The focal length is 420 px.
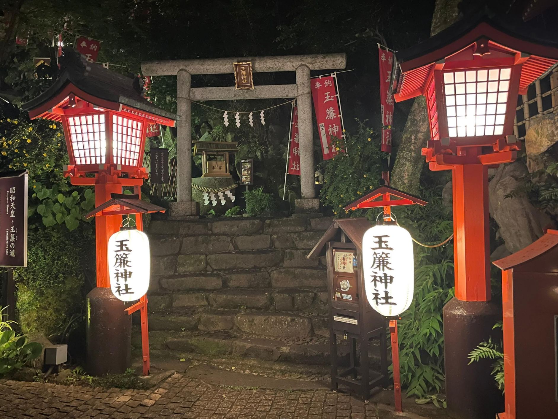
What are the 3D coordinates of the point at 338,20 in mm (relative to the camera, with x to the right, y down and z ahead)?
(1672, -5295, 11679)

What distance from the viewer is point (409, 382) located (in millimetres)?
5636

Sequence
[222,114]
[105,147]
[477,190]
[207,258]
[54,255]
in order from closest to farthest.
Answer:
[477,190] → [105,147] → [54,255] → [207,258] → [222,114]

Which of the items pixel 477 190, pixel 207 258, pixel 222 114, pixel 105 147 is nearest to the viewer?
pixel 477 190

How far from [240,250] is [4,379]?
16.5 feet

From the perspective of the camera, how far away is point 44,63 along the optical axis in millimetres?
11476

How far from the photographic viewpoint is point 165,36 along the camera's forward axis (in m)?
13.7

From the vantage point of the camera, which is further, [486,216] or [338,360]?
[338,360]

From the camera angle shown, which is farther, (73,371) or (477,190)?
(73,371)

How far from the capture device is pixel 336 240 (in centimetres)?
574

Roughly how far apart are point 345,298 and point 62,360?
175 inches

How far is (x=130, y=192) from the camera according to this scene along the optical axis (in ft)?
23.4

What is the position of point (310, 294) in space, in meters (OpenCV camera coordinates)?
(0.61, 1.63, 7.96)

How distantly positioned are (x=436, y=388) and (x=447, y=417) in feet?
2.37

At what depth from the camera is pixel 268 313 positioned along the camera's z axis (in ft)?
25.0

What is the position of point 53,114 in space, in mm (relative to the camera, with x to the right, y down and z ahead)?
(-3333, -1409, 6165)

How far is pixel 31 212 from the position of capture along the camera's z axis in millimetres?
7570

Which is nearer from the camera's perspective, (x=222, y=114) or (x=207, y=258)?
(x=207, y=258)

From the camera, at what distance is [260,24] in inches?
569

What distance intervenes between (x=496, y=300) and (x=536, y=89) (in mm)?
3738

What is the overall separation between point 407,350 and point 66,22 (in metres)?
11.5

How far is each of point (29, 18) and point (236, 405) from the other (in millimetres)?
9307

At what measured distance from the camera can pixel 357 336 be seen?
211 inches
